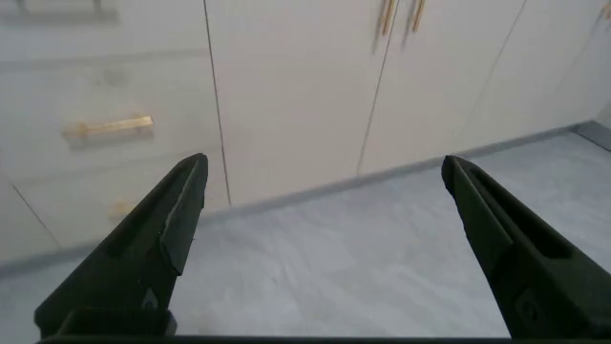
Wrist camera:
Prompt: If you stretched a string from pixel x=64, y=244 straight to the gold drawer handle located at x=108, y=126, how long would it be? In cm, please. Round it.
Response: 38cm

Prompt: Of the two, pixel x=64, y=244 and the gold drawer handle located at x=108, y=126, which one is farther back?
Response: pixel x=64, y=244

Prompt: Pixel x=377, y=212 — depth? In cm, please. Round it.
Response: 102cm

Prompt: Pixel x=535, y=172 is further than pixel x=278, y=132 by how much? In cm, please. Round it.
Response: 45cm

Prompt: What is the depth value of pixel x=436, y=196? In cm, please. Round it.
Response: 110cm

